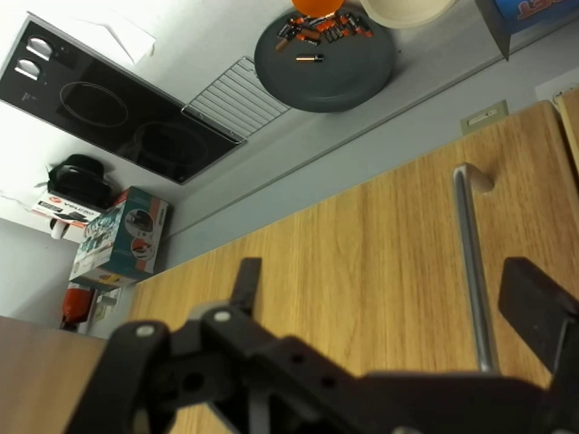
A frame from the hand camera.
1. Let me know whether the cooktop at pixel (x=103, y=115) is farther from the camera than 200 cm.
no
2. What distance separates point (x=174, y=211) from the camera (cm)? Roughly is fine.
139 cm
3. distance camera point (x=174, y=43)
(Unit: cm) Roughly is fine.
83 cm
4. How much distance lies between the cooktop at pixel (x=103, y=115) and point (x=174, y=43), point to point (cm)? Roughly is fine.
30 cm
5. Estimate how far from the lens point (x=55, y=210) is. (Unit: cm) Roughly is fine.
136 cm
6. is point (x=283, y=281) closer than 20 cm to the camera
no
